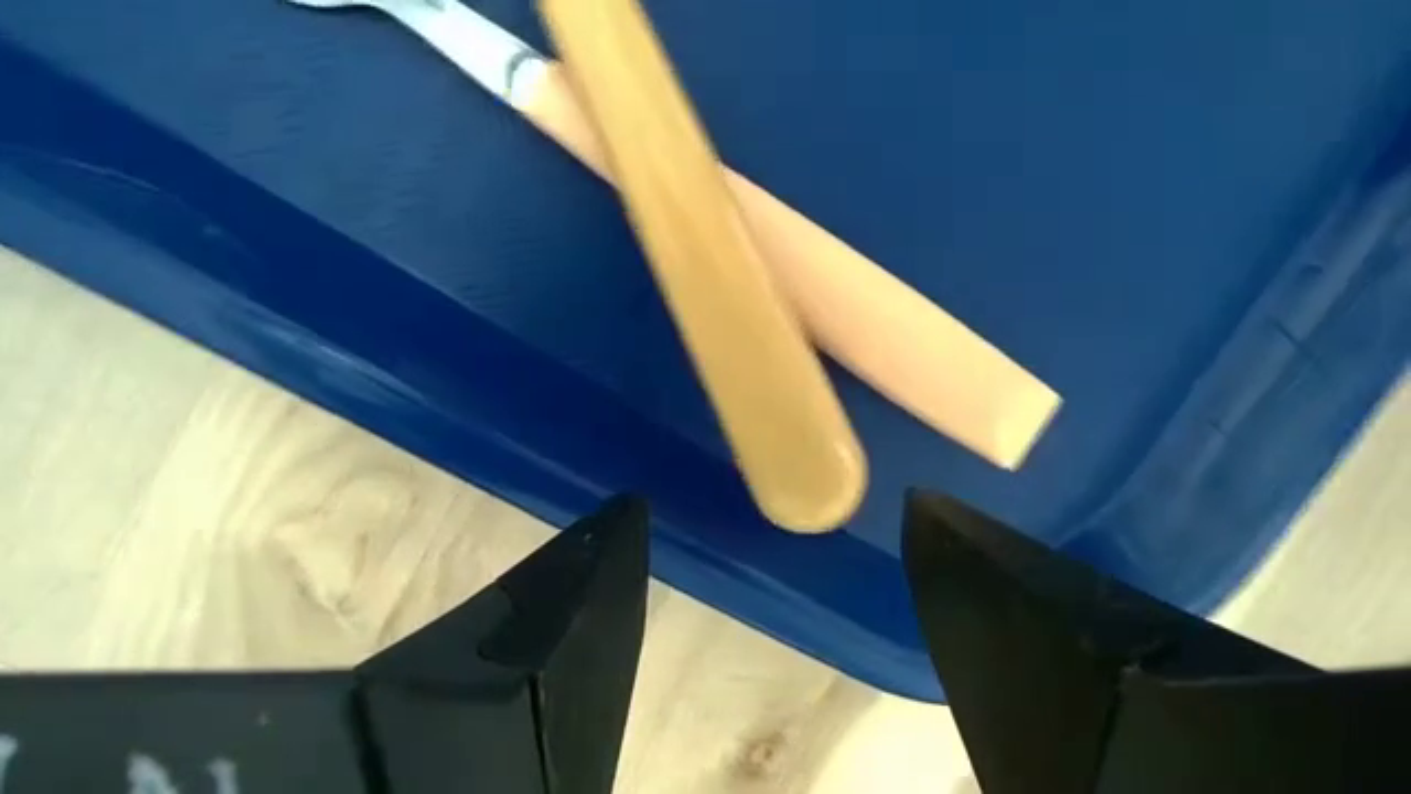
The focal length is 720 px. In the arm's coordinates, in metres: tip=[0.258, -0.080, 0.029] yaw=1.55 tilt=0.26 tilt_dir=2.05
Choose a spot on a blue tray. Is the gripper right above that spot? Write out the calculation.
Blue tray: pixel (1103, 153)
Going straight down, the gripper lands at: (767, 516)
Gap right in the picture ≈ 0.079 m
Gap up in the picture ≈ 0.060 m
Picture right, in the arm's axes = (cos(yaw), sin(yaw)) = (cos(1.55), sin(1.55)) = (0.021, 1.000)
Picture up, in the arm's axes = (-sin(yaw), cos(yaw)) = (-1.000, 0.021)
Move = gap right × picture right + gap up × picture up = 0.079 × (0.021, 1.000) + 0.060 × (-1.000, 0.021) = (-0.058, 0.080) m
Target = tip + move = (0.258, -0.080) + (-0.058, 0.080) = (0.200, 0.000) m
Distance to move = √((-0.058)² + 0.080²) = 0.099 m
Lined up (within 0.02 m)? 0.099 ≥ 0.02, so no
